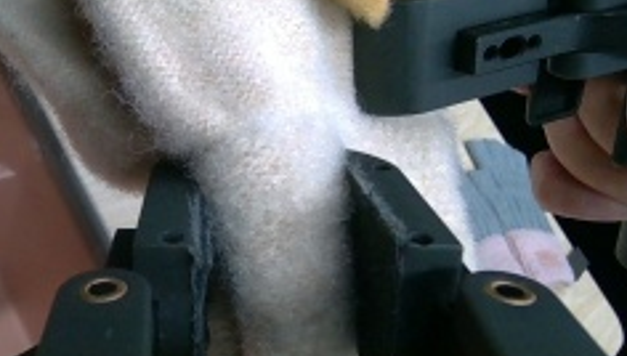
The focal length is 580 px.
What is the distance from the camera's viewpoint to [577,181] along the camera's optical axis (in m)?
0.200

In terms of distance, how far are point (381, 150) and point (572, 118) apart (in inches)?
3.75

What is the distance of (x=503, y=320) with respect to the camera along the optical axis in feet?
0.215

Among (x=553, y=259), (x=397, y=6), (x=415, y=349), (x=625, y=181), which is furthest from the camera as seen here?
(x=553, y=259)

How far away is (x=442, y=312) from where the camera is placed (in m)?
0.076

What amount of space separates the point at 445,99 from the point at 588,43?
31mm

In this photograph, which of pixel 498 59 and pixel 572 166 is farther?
pixel 572 166

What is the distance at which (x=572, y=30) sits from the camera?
0.125 metres

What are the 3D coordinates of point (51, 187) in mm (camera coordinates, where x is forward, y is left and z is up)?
(203, 98, -4)

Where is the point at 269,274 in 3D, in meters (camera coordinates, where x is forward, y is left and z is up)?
(0.081, 0.006, -0.014)

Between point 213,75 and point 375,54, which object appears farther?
point 375,54

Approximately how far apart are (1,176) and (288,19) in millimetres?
187

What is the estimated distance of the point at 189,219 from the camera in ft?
0.248

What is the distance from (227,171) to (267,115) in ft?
0.034

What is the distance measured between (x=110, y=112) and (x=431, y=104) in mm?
67

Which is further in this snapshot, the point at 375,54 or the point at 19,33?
the point at 375,54

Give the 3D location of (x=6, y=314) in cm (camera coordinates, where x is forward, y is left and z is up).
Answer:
(24.2, 13.8, -6.2)

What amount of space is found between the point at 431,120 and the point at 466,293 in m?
0.075

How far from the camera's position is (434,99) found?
0.406 feet

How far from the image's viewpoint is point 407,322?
2.98 inches

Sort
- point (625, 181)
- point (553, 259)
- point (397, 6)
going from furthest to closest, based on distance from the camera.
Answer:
point (553, 259) → point (625, 181) → point (397, 6)

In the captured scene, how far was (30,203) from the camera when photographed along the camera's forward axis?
0.712 ft

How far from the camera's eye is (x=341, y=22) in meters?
0.123
